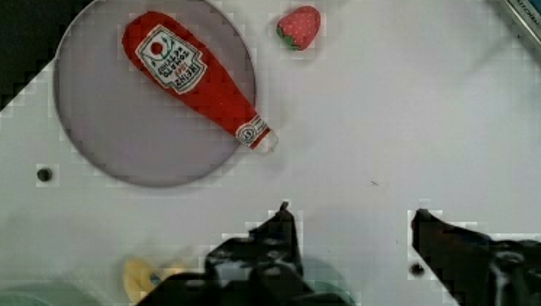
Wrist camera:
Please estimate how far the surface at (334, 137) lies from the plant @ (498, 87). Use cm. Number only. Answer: not found
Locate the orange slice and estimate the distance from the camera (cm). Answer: orange slice not visible
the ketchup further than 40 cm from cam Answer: yes
